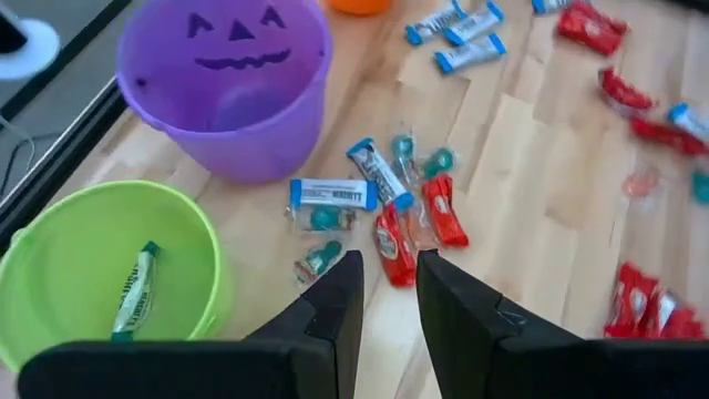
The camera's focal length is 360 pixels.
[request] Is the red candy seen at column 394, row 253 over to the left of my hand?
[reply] no
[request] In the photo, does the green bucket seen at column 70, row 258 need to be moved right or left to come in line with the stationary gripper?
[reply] right
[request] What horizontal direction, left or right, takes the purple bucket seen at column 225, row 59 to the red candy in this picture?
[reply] right
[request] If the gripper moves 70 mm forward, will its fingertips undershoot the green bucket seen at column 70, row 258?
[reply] yes
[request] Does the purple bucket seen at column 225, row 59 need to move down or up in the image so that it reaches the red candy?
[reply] down
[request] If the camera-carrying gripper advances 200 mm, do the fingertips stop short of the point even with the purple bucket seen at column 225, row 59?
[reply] yes
